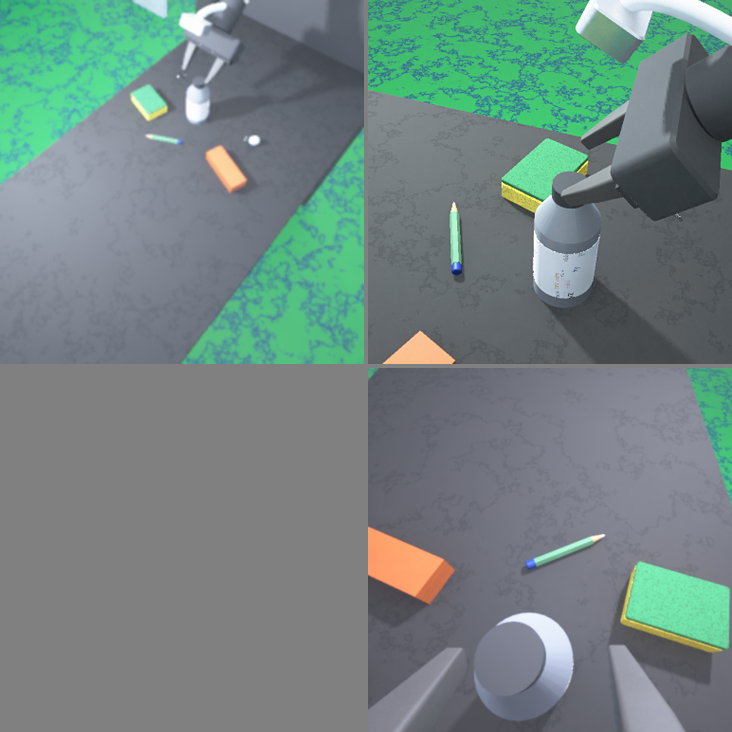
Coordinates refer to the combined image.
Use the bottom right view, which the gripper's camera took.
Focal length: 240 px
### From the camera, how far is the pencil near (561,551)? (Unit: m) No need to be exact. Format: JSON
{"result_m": 0.27}

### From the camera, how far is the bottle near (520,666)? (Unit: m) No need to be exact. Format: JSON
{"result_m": 0.11}

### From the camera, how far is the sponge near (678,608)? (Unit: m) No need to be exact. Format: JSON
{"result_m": 0.21}

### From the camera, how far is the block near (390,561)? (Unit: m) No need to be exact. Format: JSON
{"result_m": 0.26}

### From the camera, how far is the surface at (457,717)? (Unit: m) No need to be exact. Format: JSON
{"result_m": 0.21}

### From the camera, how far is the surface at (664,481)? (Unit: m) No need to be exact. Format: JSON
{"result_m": 0.31}

